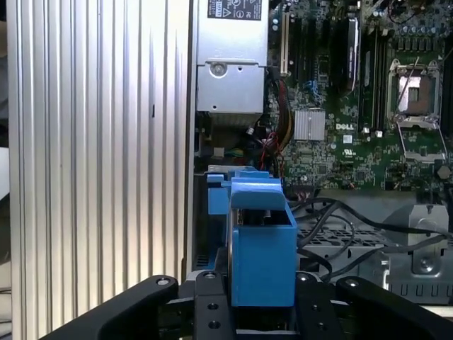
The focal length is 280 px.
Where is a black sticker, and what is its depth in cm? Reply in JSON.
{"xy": [236, 10], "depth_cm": 26.1}
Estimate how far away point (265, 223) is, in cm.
10.5
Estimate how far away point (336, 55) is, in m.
0.39
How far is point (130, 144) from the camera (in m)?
0.43
